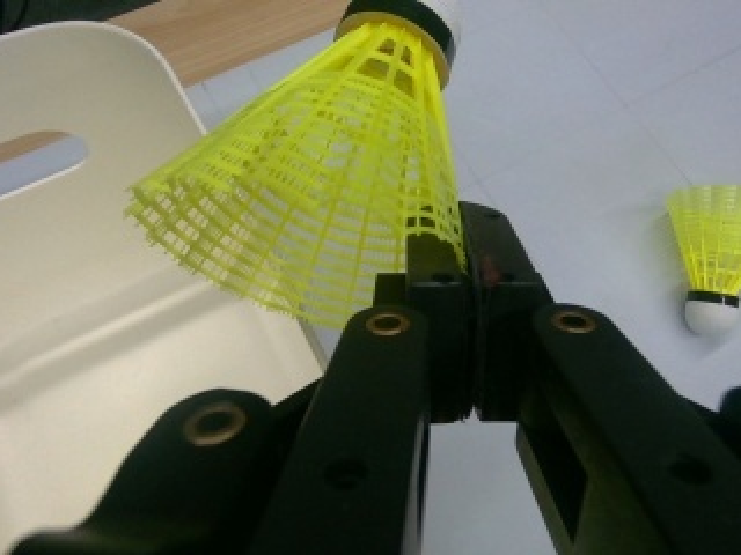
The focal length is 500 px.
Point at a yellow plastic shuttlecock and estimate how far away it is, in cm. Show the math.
Location: (728, 216)
Edges: (731, 186), (731, 324)
Span in the image = 324 - 186 = 138 px
Real span: about 7.5 cm
Depth = focal length * real span / span in the image = 500 * 7.5 / 138 = 27.2 cm
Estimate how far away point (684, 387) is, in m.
0.283
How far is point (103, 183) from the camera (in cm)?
22.2
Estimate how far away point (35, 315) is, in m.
0.265
